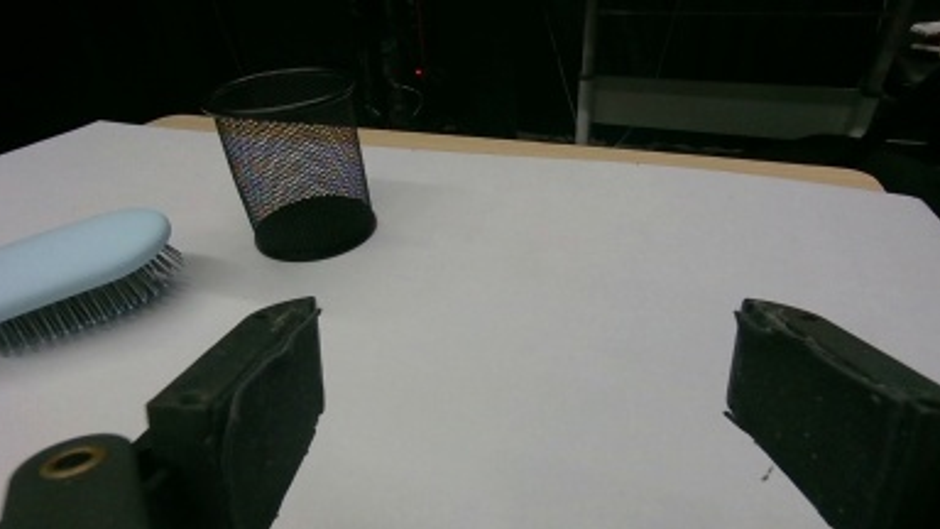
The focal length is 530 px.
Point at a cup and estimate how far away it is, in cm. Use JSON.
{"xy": [280, 111], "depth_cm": 28.3}
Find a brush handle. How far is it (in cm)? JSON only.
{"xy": [74, 258], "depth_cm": 29.1}
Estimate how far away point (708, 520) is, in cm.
18.9
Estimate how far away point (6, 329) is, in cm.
28.8
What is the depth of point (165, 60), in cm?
135.9
